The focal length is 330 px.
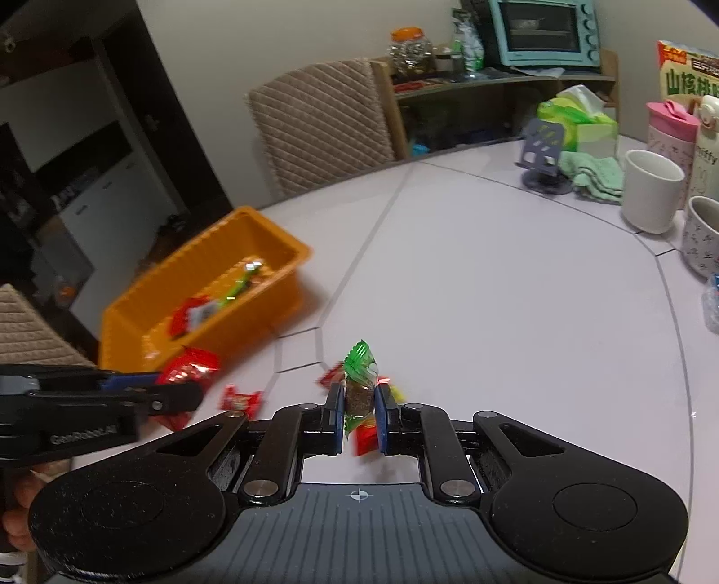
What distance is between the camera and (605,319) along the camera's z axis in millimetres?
251

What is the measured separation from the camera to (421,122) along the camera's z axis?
3.948 ft

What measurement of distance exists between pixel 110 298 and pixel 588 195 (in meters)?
2.596

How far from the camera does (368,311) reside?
0.345 metres

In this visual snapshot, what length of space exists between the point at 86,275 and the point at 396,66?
220.8 centimetres

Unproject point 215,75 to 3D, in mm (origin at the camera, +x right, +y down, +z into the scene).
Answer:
(-569, -933, 998)

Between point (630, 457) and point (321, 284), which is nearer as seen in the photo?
point (630, 457)

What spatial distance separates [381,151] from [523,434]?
3.803 ft

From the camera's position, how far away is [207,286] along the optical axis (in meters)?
0.461

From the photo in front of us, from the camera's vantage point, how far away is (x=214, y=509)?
0.048 meters

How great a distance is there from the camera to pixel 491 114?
118.0 cm

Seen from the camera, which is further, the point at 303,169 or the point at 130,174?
the point at 130,174

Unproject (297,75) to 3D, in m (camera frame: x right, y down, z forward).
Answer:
(-0.204, -0.779, 0.899)

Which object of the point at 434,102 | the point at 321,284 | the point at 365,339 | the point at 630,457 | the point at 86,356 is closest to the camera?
the point at 630,457

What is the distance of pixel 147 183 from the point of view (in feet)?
8.046

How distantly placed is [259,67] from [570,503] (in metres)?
1.433

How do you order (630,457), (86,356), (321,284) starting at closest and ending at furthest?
(630,457) < (321,284) < (86,356)

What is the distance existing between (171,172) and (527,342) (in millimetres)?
3350

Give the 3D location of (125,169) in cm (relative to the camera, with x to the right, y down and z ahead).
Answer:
(-198.6, -121.1, 216.8)

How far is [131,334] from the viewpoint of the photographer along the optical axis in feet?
1.340

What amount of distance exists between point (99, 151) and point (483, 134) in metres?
2.776

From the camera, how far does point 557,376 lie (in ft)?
0.772
